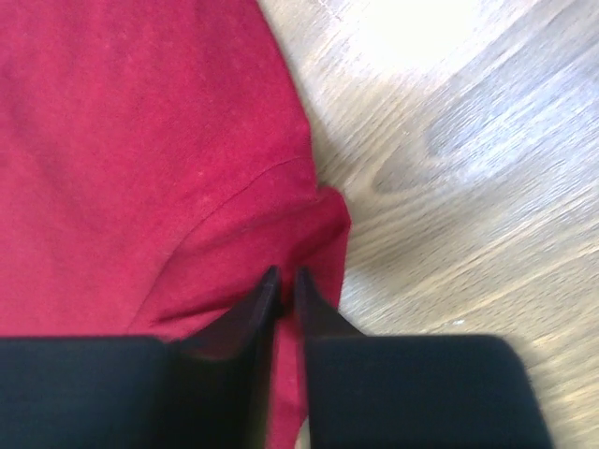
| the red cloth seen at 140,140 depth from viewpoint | 15.3 cm. |
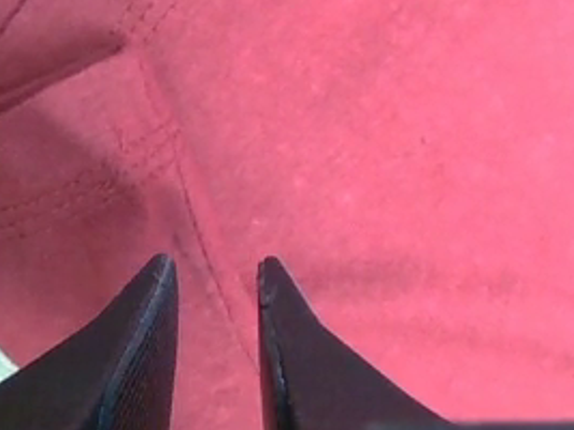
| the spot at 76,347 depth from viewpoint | 10.2 cm. |
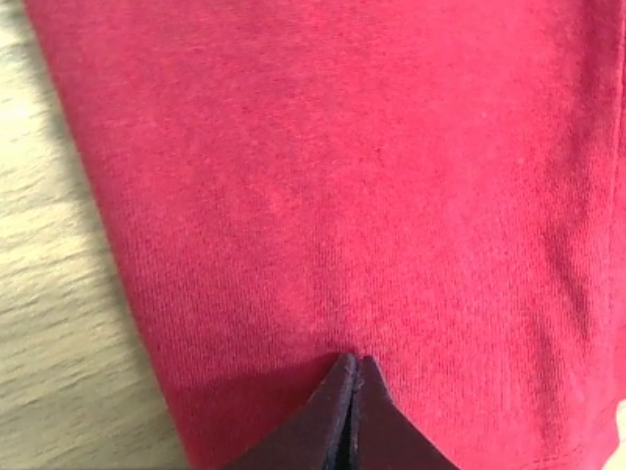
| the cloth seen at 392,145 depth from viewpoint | 13.8 cm. |
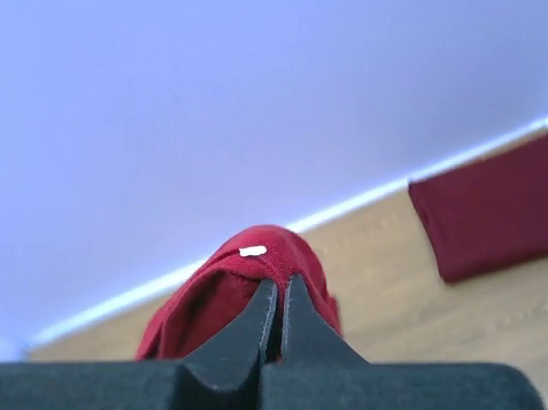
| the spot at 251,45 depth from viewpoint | 60.5 cm. |
